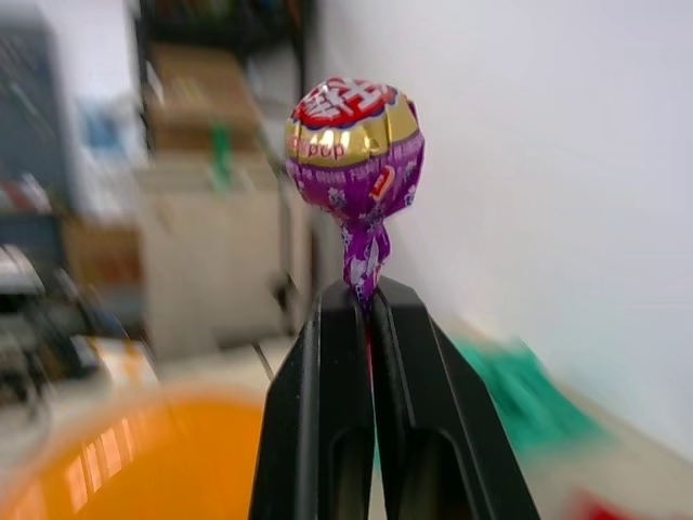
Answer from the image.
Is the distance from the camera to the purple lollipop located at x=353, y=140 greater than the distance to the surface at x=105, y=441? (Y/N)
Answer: N
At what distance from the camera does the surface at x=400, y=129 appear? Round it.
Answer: 3 inches
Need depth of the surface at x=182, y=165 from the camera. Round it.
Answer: 37 inches
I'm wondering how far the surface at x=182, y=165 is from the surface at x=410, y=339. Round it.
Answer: 38 inches
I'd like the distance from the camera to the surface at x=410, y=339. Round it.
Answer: 3 inches
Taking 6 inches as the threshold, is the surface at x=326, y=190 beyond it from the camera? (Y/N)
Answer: N
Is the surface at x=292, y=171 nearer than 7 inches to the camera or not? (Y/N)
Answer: Y
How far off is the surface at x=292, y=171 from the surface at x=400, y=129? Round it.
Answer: 1 inch
